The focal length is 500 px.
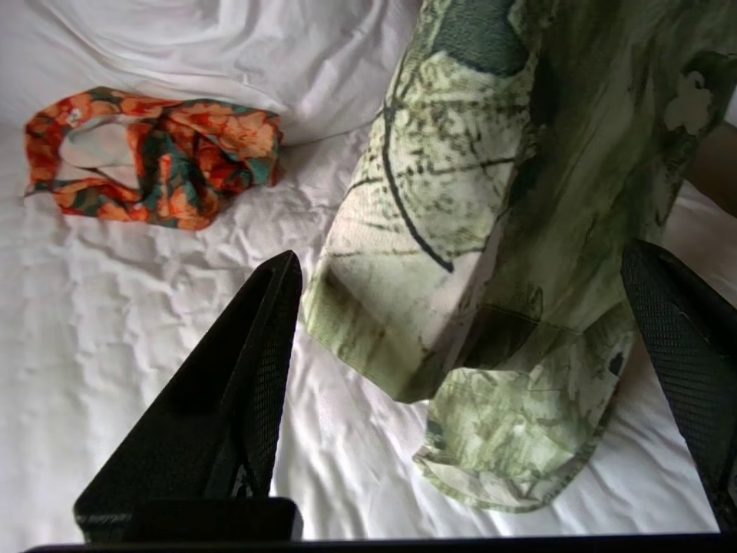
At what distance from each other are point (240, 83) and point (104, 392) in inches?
20.72

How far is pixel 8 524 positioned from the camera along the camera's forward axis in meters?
0.562

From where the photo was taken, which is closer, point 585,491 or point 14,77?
point 585,491

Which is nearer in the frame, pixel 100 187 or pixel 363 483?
pixel 363 483

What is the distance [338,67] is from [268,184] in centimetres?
23.7

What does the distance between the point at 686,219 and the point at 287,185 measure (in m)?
0.646

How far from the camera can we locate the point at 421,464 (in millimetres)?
536

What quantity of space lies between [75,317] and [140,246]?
0.142m

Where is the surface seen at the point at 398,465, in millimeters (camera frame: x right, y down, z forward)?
(33, 210, 546)

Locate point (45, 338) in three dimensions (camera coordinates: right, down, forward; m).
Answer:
(-0.441, 0.085, 0.716)

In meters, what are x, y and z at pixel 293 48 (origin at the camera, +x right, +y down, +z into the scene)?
(-0.124, -0.381, 0.841)

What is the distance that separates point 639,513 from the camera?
47.5cm

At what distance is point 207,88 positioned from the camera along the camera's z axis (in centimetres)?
87.0

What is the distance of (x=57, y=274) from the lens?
2.592ft

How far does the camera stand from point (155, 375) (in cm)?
66.1

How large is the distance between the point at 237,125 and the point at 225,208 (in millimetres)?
137

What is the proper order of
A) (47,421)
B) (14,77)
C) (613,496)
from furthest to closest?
1. (14,77)
2. (47,421)
3. (613,496)

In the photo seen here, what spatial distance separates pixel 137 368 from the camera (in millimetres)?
670

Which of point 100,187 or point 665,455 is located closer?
point 665,455

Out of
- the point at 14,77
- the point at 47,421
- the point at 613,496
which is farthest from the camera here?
the point at 14,77

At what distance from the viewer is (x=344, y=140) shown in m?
0.925

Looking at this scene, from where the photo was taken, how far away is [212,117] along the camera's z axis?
84.0 centimetres
